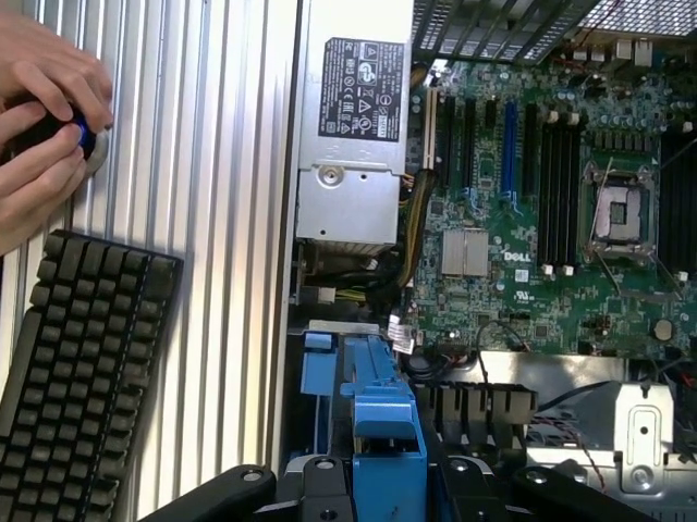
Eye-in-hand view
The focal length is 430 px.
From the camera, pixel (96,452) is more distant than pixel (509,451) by 4.9 cm.
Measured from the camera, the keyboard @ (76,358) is 38.2 cm away.
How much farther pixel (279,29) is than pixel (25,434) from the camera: 6.1 cm.
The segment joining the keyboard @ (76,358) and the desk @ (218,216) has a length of 18.1 cm.
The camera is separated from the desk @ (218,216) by 42.7 cm.
